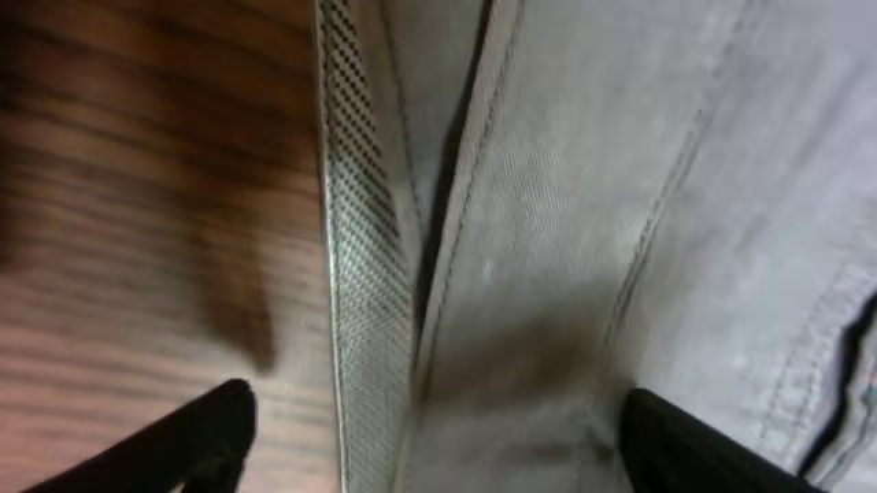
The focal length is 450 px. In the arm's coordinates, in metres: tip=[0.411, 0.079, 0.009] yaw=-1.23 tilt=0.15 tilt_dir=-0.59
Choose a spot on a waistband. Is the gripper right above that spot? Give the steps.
Waistband: at (370, 274)
Going straight down, the gripper lands at: (429, 370)
Offset right in the picture: about -0.012 m
Offset up in the picture: about 0.026 m
Picture right, in the arm's axes = (cos(yaw), sin(yaw)) = (cos(-1.23), sin(-1.23)) = (0.334, -0.942)
Picture up, in the arm's axes = (-sin(yaw), cos(yaw)) = (0.942, 0.334)
Move = offset right * picture right + offset up * picture up = -0.012 * (0.334, -0.942) + 0.026 * (0.942, 0.334) = (0.020, 0.020) m
Goal = tip + move = (0.411, 0.079) + (0.020, 0.020) = (0.431, 0.099) m
Length of the move = sqrt(0.020^2 + 0.020^2) = 0.028 m
Lined up (within 0.02 m)? 0.028 >= 0.02, so no
